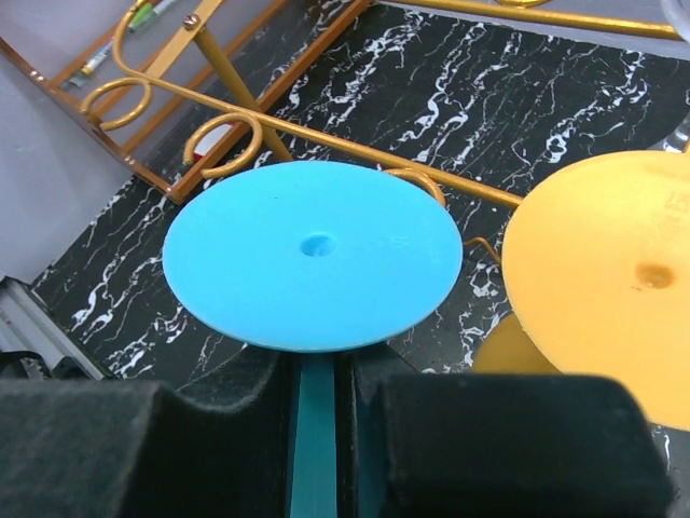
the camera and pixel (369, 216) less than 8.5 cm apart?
no
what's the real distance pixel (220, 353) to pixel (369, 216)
43.4 cm
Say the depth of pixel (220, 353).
50.6 cm
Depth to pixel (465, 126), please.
55.5 cm
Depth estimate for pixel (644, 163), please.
11.6 cm
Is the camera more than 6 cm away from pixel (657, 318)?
yes
